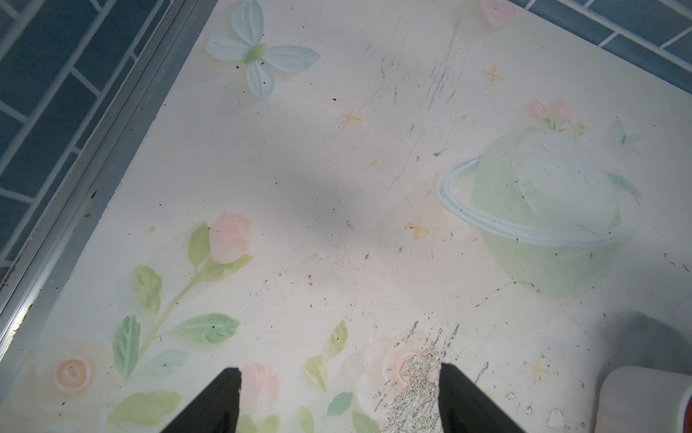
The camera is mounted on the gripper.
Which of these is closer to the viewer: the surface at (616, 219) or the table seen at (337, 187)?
table seen at (337, 187)
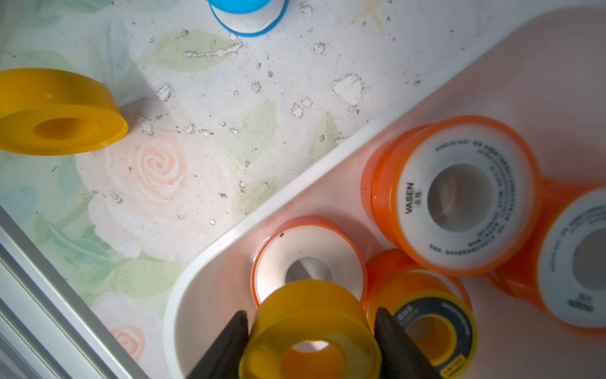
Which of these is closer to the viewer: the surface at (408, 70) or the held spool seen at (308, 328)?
held spool seen at (308, 328)
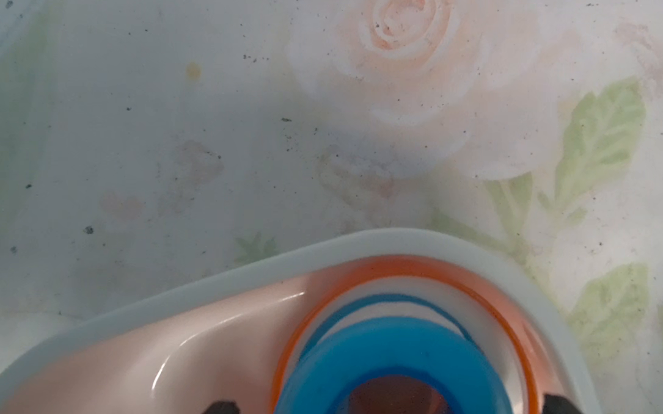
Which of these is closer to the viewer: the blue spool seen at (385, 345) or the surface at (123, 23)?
blue spool seen at (385, 345)
